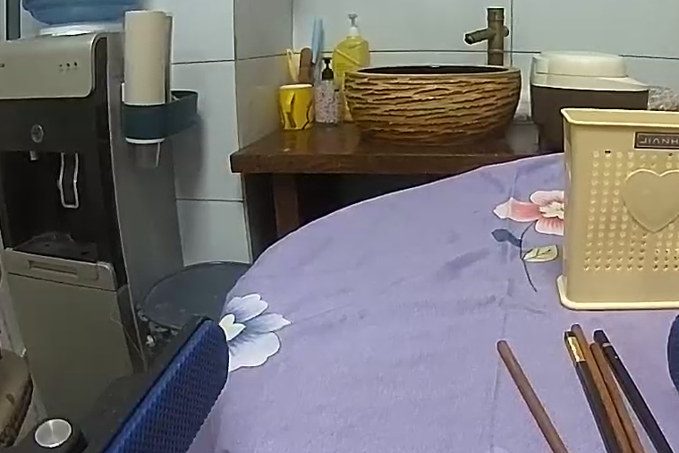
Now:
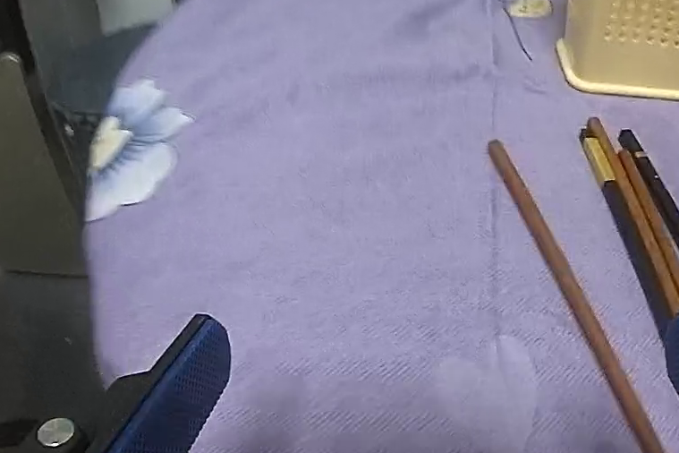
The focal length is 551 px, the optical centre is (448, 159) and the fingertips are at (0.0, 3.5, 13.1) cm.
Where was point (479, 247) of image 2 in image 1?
[485, 404]
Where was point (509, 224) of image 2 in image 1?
[507, 390]
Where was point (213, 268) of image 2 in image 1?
[302, 409]
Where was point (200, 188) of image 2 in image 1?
[297, 364]
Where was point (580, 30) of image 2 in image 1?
[568, 266]
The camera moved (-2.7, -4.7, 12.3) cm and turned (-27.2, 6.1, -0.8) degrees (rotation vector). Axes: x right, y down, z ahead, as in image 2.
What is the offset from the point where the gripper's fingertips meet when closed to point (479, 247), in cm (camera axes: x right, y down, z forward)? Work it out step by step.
Same point in image 1: (485, 404)
Lens distortion: too large to triangulate
Depth ≈ 22.3 cm
Right of the camera = (x − centre x) × depth / focal length = (479 − 448) × 22.3 / 551 = 1.3 cm
Down from the camera = (y − centre y) × depth / focal length = (247 − 159) × 22.3 / 551 = 3.6 cm
From the fingertips = (right, down, depth) − fingertips = (1.3, 3.6, 22.3) − (0.0, 3.5, 13.1) = (1.3, 0.1, 9.2) cm
Would closing now pinch that exact spot? no
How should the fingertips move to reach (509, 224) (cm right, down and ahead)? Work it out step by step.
Same point in image 1: (507, 390)
Lens distortion: too large to triangulate
Depth ≈ 23.5 cm
Right of the camera = (x − centre x) × depth / focal length = (509 − 448) × 23.5 / 551 = 2.6 cm
Down from the camera = (y − centre y) × depth / focal length = (224 − 159) × 23.5 / 551 = 2.8 cm
From the fingertips = (right, down, depth) − fingertips = (2.6, 2.8, 23.5) − (0.0, 3.5, 13.1) = (2.6, -0.7, 10.4) cm
Would closing now pinch that exact spot? no
